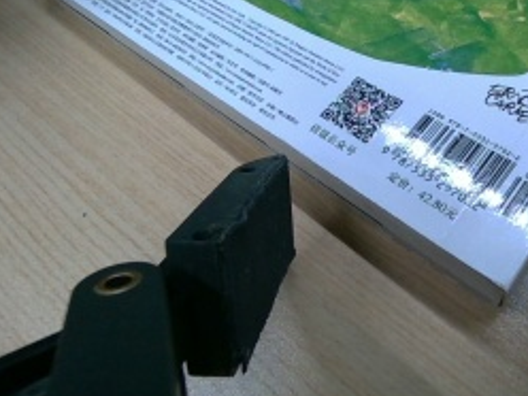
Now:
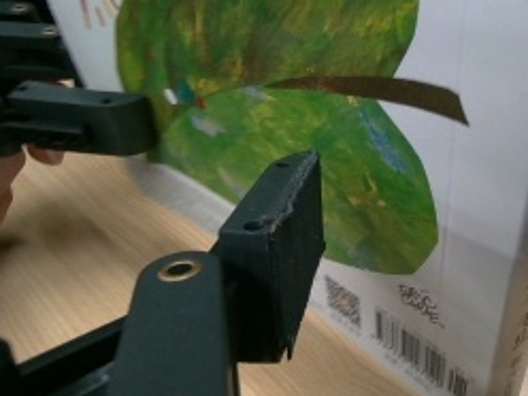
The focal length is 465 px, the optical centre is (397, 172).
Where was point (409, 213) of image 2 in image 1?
moved
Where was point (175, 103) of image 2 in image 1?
moved
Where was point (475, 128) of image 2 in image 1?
moved
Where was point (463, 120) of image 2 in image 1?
moved
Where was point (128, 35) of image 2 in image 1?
out of view
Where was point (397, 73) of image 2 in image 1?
moved
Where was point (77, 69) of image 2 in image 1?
out of view
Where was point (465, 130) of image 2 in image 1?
moved
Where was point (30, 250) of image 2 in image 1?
out of view
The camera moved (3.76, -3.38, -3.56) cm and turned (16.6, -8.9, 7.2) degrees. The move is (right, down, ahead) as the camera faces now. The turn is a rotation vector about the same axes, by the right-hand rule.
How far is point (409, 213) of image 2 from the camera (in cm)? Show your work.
Same point in image 1: it moved, so can't triangulate
Estimated depth ≈ 8.8 cm
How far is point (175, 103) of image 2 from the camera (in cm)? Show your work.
Same point in image 1: it moved, so can't triangulate
Estimated depth ≈ 15.3 cm
